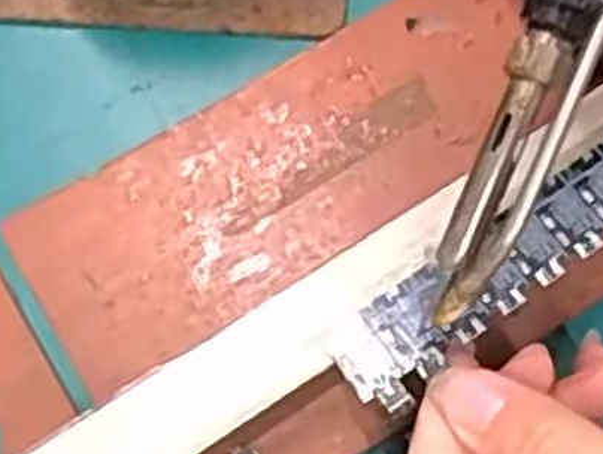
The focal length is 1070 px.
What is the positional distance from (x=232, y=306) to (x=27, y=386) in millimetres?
53

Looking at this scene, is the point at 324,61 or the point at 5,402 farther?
the point at 324,61

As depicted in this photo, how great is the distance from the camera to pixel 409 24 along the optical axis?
0.293 meters

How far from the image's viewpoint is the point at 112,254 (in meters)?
0.278

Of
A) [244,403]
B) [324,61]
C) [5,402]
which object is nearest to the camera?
[244,403]

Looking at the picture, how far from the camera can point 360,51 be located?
29.2 centimetres

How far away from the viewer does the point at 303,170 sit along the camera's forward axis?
0.924 ft

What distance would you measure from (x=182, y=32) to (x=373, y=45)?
0.179 feet

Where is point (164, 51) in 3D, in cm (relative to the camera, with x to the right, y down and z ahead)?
(-3.8, -4.9, 30.4)

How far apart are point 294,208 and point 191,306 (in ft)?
0.119

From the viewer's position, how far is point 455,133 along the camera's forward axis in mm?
282

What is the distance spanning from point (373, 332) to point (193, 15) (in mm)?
117

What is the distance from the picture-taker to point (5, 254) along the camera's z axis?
0.279 m

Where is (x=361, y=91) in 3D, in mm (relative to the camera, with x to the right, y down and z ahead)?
(16, -36, 288)

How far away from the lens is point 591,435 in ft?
0.664

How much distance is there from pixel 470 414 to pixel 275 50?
0.422 ft

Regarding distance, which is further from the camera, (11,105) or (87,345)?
(11,105)

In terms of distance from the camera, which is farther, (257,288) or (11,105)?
(11,105)

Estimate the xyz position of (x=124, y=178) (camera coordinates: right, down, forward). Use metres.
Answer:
(-0.046, -0.013, 0.284)

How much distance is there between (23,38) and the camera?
1.007ft

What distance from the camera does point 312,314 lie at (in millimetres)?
237

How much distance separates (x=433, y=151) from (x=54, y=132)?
0.102 metres

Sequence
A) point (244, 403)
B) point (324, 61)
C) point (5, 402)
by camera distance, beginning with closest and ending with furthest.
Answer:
point (244, 403)
point (5, 402)
point (324, 61)
